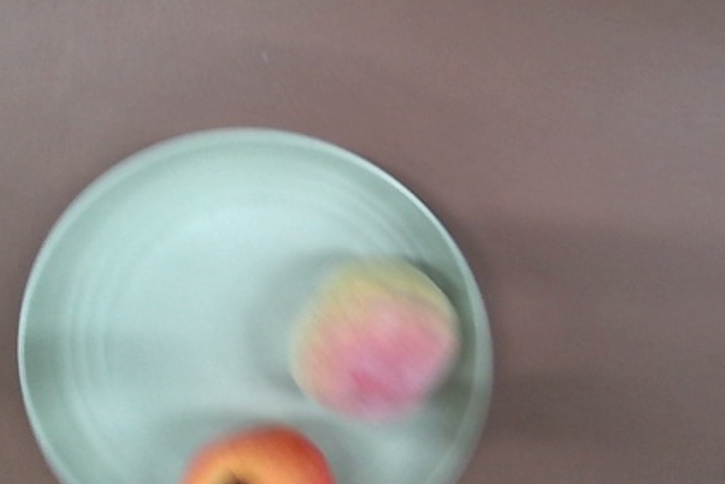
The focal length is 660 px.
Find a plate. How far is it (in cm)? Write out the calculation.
Location: (176, 274)
Edge pixels: (19, 354), (489, 343)
Size in pixels = sqrt((489 - 19)^2 + (354 - 343)^2) = 470 px
Real size ≈ 22.8 cm
Distance = focal length * real size / size in pixels = 660 * 22.8 / 470 = 32.0 cm
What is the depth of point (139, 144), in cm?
32.5
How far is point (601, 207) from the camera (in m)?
0.345
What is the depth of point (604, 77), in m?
0.333
